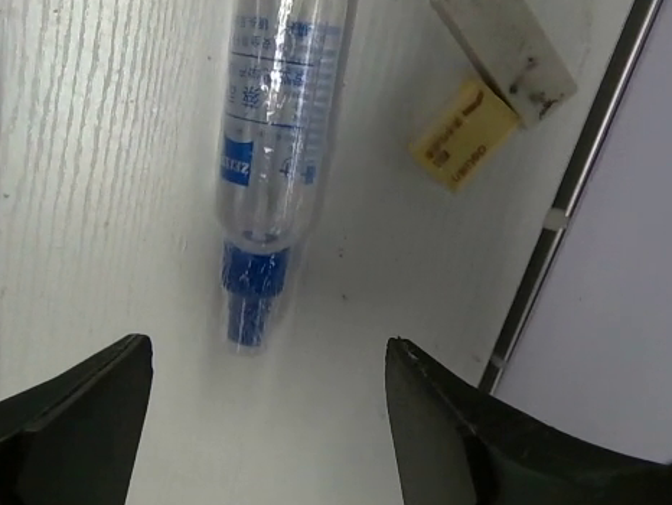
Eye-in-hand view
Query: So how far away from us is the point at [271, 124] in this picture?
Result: ~6.6 inches
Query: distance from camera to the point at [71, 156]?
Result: ~7.5 inches
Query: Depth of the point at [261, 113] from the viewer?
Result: ~6.6 inches
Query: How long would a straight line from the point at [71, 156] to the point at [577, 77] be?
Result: ~7.0 inches
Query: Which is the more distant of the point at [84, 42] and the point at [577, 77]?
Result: The point at [577, 77]
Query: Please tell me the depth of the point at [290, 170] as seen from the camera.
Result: ~6.9 inches
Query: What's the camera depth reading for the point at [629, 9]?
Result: ~8.0 inches
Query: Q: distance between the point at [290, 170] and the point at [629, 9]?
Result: ~5.0 inches
